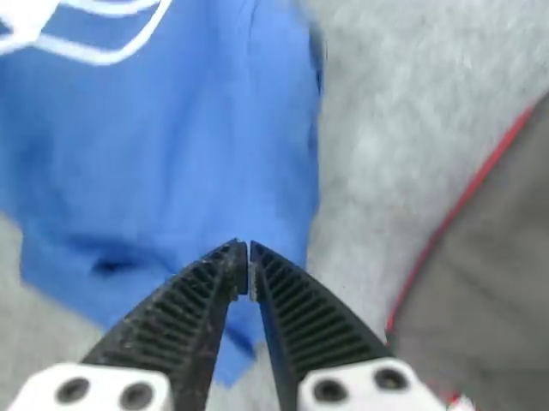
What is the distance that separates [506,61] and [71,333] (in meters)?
0.26

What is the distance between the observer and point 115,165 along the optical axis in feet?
0.63

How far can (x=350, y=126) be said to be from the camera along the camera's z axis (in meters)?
0.19

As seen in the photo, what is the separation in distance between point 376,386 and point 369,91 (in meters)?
0.15

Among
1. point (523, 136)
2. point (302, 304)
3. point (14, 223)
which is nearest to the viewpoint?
point (302, 304)

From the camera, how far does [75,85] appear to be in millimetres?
180

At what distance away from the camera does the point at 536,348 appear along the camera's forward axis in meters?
0.17

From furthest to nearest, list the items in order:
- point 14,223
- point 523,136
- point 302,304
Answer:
point 14,223 > point 523,136 > point 302,304

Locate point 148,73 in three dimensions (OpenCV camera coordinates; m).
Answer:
(-0.056, -0.059, 0.180)

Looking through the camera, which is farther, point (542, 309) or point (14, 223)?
point (14, 223)

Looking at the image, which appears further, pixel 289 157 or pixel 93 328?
pixel 93 328

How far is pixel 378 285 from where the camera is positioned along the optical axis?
0.21m

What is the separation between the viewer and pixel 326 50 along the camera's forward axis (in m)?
0.18

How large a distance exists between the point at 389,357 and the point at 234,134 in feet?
0.43

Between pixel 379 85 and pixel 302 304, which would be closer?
pixel 302 304

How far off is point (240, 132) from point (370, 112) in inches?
2.50

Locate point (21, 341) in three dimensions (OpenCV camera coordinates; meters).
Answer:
(-0.137, 0.077, 0.215)

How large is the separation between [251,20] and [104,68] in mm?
71

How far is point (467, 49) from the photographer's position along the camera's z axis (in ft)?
0.60

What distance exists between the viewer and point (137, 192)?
0.638ft

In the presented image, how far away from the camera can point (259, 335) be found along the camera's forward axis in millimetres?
212

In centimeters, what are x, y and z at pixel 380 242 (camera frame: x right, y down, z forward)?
(5.9, 2.2, 20.8)

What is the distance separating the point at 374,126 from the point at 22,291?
0.660 ft
